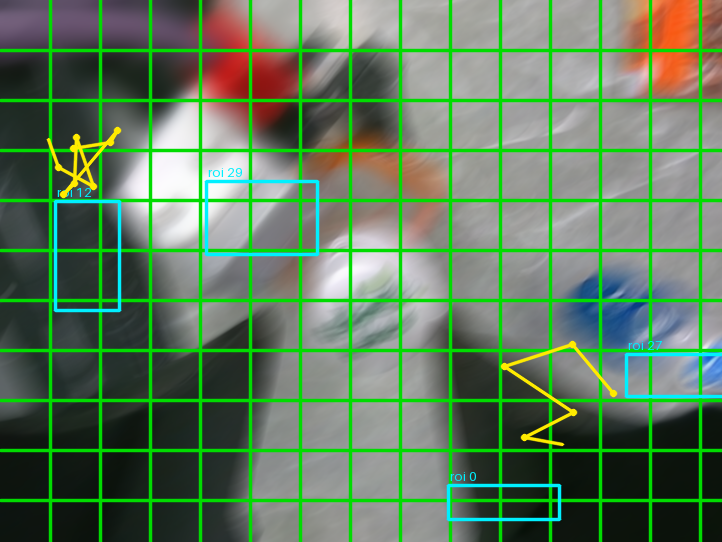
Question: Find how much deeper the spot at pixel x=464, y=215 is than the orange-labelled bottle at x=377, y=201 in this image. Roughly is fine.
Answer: 306 mm

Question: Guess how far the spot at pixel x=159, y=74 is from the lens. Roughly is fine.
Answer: 167 mm

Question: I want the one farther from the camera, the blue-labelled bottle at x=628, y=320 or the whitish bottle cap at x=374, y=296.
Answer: The blue-labelled bottle

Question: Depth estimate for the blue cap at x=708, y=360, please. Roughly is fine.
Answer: 267 mm

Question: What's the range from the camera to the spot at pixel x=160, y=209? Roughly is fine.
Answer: 117 mm

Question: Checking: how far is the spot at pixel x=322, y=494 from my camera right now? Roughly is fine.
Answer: 507 mm

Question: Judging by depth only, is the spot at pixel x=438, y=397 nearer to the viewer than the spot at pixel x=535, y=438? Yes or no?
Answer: No

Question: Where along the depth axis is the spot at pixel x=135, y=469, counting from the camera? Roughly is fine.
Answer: 66 mm

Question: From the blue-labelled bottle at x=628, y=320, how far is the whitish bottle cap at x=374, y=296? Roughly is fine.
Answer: 276 mm

